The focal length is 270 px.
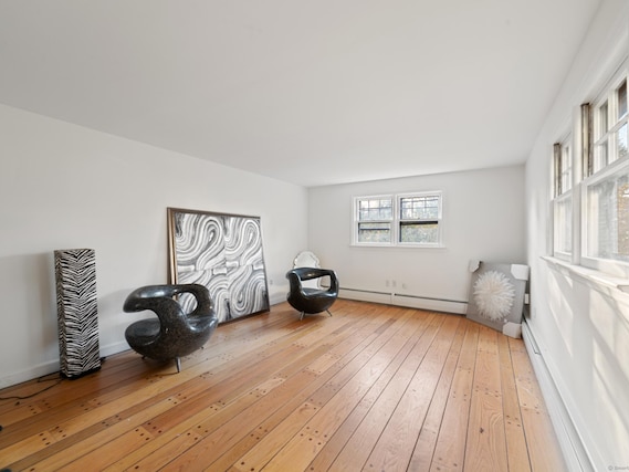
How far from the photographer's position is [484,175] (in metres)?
4.43

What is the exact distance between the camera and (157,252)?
3.46 metres

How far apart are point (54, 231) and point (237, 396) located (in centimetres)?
235

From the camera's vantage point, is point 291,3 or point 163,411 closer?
point 291,3

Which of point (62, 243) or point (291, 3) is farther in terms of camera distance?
point (62, 243)

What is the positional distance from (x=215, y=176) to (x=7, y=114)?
2148 millimetres

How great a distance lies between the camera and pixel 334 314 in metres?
4.61

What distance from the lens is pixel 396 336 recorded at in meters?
3.59

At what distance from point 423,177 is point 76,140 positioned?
4.88 metres

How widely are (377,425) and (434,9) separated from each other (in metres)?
2.49

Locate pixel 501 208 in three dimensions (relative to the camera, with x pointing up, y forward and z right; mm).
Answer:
(436, 4314, 2945)

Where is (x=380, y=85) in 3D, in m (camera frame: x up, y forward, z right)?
(1.11, 2.01, 0.49)

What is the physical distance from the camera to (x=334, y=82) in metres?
1.97

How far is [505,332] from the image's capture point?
362 cm

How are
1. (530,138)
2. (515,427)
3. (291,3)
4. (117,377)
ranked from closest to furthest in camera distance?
(291,3), (515,427), (117,377), (530,138)

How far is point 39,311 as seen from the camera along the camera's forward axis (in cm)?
254

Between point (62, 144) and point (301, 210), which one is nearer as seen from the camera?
point (62, 144)

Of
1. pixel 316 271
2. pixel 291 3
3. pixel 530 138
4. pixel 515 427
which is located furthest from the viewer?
pixel 316 271

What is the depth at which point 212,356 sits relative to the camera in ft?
9.76

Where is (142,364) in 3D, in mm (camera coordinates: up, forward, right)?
(-1331, 2835, -1790)

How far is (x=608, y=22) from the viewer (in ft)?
4.08

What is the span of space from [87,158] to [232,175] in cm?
192

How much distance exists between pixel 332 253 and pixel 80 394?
4.40 metres
